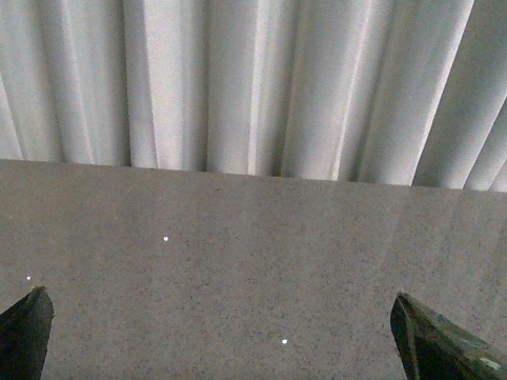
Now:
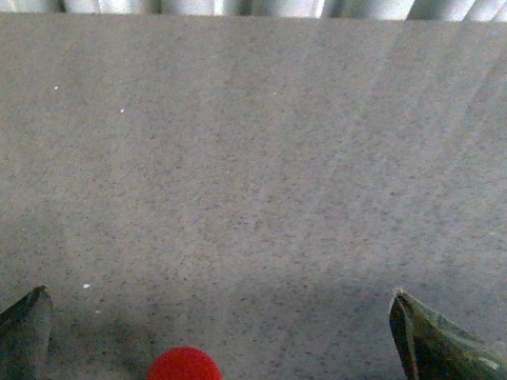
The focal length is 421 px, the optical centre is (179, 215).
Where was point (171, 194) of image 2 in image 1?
[199, 304]
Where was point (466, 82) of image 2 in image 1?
[466, 236]
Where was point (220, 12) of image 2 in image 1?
[253, 173]
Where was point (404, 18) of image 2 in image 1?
[409, 184]
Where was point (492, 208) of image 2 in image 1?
[491, 342]
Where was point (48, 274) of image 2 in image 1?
[89, 355]
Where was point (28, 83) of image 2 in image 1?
[95, 214]
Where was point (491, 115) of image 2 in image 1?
[490, 264]
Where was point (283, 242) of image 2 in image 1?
[291, 351]
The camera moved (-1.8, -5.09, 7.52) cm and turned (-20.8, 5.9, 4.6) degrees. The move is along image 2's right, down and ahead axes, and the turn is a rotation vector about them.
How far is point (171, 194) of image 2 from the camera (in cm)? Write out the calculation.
Match in image 1: (199, 304)
Lens distortion: small
With the camera's turn undone = (199, 304) rotated by (20.8, -5.9, -4.6) degrees = (156, 149)
Disparity in y = 149 − 194 = -45 px
Pixels from centre = 149 − 215 = -66 px
Depth = (focal length × move down − pixels from centre × move ahead) ÷ disparity = (421 × (-5.09) − (-66) × 7.52) ÷ (-45) = (-2142.89 − (-496.32)) ÷ (-45) = -1646.57 ÷ (-45) = 36.6 cm
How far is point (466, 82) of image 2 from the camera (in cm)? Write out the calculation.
Match in image 1: (466, 236)
Lens distortion: small
With the camera's turn undone = (466, 236) rotated by (20.8, -5.9, -4.6) degrees = (415, 60)
Disparity in x = 415 − 466 = -51 px
Pixels from centre = 415 − 179 = 236 px
Depth = (focal length × move right − pixels from centre × move ahead) ÷ disparity = (421 × (-1.8) − 236 × 7.52) ÷ (-51) = (-757.8 − 1774.72) ÷ (-51) = -2532.52 ÷ (-51) = 49.7 cm
